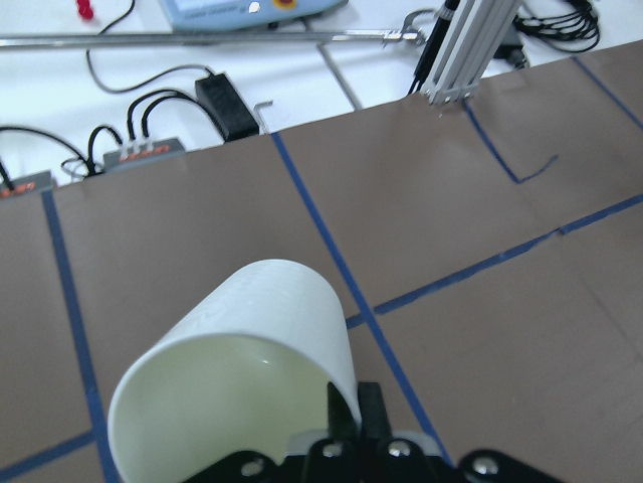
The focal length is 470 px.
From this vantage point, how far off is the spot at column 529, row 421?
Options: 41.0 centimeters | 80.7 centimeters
41.0 centimeters
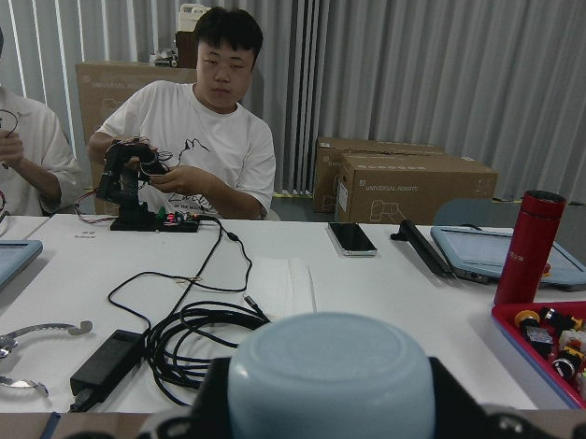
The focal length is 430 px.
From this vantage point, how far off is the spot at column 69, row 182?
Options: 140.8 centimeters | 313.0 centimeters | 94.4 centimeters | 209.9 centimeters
140.8 centimeters
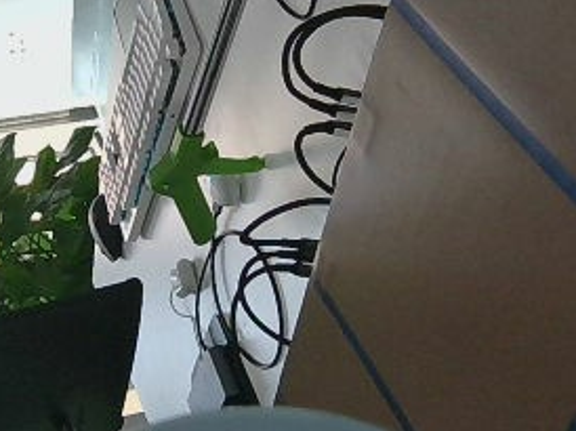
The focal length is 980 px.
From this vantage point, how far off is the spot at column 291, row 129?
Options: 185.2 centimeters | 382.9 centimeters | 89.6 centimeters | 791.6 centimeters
89.6 centimeters
